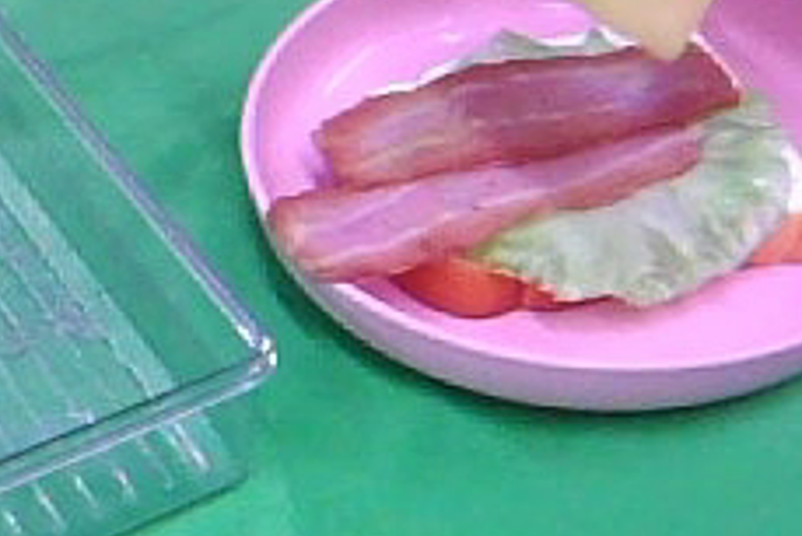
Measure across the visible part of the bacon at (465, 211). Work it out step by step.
True size ≈ 11.9 cm
Edges: (280, 244), (670, 176)
Apparent size = √((670 - 280)² + (244 - 176)²) = 396 px
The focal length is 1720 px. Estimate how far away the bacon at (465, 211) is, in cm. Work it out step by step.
Depth = focal length × true size / apparent size = 1720 × 11.9 / 396 = 51.7 cm
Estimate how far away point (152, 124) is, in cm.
57.8
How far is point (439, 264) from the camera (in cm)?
49.5
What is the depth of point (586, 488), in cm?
46.9
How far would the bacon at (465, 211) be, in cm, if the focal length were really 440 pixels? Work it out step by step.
Depth = focal length × true size / apparent size = 440 × 11.9 / 396 = 13.2 cm
